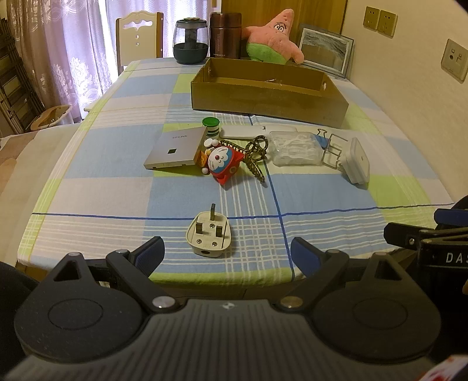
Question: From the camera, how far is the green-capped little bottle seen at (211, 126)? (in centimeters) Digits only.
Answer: 36

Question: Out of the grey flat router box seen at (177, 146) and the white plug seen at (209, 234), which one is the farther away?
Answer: grey flat router box

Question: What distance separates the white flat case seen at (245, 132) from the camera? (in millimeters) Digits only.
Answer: 385

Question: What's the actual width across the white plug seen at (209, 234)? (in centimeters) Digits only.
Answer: 5

